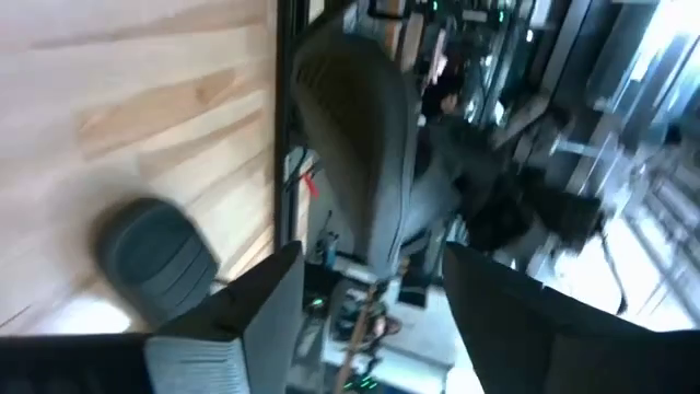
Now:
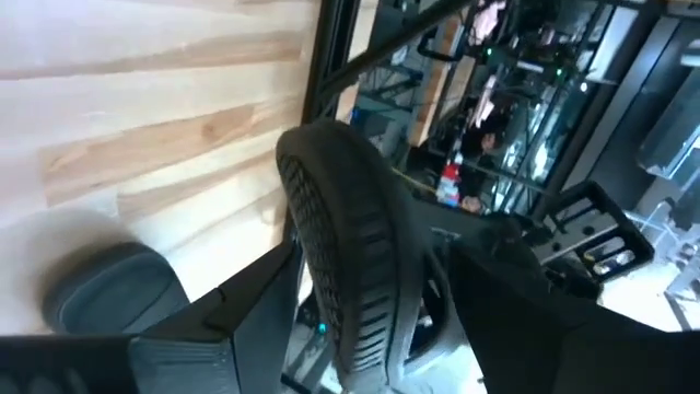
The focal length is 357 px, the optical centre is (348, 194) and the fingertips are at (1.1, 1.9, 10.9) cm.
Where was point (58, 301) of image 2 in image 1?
[108, 248]
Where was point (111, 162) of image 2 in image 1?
[127, 124]
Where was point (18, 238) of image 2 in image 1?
[67, 192]
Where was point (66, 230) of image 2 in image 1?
[101, 186]
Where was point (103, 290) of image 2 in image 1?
[141, 236]
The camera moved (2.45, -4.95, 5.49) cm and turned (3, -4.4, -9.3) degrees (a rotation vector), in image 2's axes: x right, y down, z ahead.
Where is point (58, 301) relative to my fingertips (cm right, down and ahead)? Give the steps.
In image 1: (108, 248)
Lens distortion: small
With the camera's turn undone = (108, 248) rotated by (-3, 4.4, 9.3) degrees = (138, 228)
Parallax in x = 138 - 58 = 80 px
Pixels from centre = 138 - 348 = -210 px
Depth = (focal length × move right - pixels from centre × move ahead) / parallax = (357 × 2.45 - (-210) × 5.49) / 80 = (874.65 - (-1152.9)) / 80 = 2027.55 / 80 = 25.3 cm
Right of the camera ≈ -20.8 cm
Down from the camera ≈ 7.7 cm
From the fingertips = (right, down, depth) - fingertips = (-20.8, 7.7, 25.3) - (1.1, 1.9, 10.9) = (-21.9, 5.8, 14.4) cm
Would the fingertips close on that exact spot? no
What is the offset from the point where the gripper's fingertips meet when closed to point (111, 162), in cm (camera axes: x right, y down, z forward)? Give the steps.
In image 1: (127, 124)
Lens distortion: small
With the camera's turn undone = (127, 124) rotated by (-3, 4.4, 9.3) degrees = (177, 115)
Parallax in x = 177 - 111 = 66 px
Pixels from centre = 177 - 348 = -171 px
Depth = (focal length × move right - pixels from centre × move ahead) / parallax = (357 × 2.45 - (-171) × 5.49) / 66 = (874.65 - (-938.79)) / 66 = 1813.44 / 66 = 27.5 cm
Right of the camera ≈ -18.5 cm
Down from the camera ≈ -2.4 cm
From the fingertips = (right, down, depth) - fingertips = (-18.5, -2.4, 27.5) - (1.1, 1.9, 10.9) = (-19.6, -4.3, 16.6) cm
Would the fingertips close on that exact spot? no
